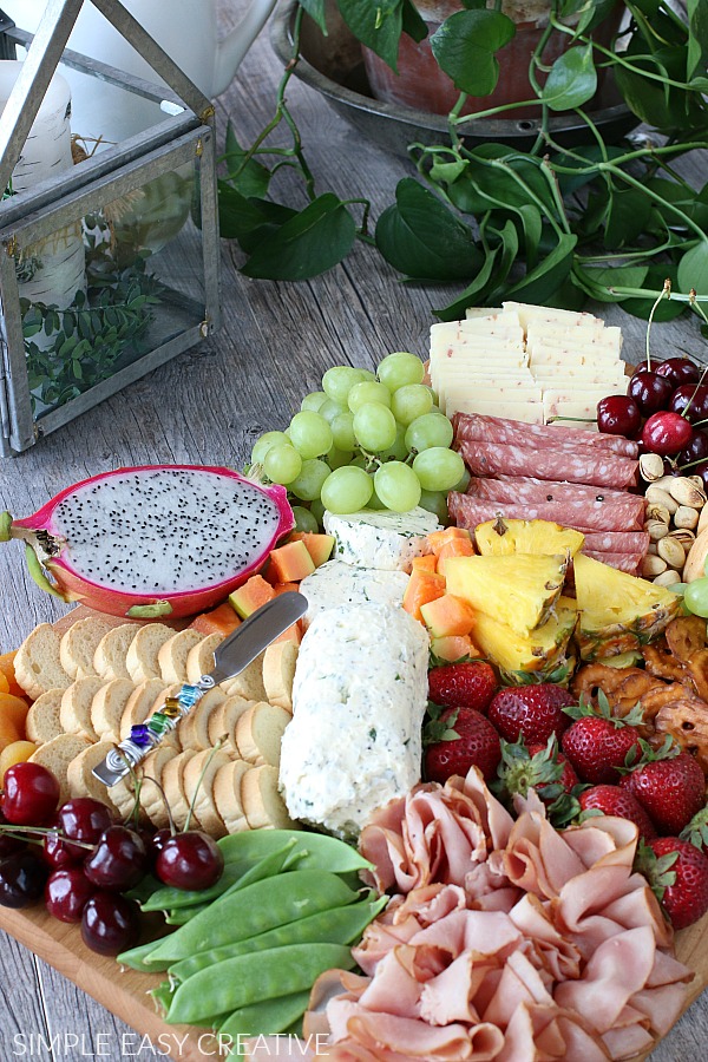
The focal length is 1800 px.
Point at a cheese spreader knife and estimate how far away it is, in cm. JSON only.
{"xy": [190, 695], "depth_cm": 80.3}
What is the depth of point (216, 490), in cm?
93.1
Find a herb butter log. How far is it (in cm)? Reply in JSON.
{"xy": [355, 715], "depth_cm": 78.8}
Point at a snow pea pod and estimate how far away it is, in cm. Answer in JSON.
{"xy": [289, 935], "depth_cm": 73.4}
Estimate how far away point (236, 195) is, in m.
1.18
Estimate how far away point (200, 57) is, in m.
1.17
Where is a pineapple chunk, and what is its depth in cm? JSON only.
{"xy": [507, 587], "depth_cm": 85.2}
